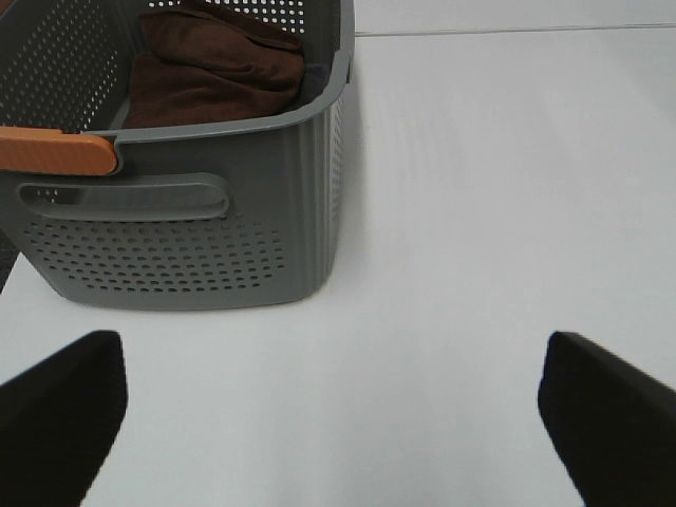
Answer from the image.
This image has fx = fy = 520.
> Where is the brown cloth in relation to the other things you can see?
The brown cloth is inside the grey basket with the orange handle.
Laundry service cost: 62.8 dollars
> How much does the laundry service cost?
The laundry service costs 62.8 dollars.
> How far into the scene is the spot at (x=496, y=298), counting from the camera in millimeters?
382 mm or so.
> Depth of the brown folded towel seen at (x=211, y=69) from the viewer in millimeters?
Somewhere near 489 mm.
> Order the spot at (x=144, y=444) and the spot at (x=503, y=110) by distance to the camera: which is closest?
The spot at (x=144, y=444) is nearer.
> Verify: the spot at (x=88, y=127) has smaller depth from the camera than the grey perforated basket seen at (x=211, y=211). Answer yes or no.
no
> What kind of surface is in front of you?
A plain, smooth white surface
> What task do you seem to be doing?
It looks like a laundry task, perhaps taking cloth out of a container or putting it in, though the photo alone doesn't make it certain.
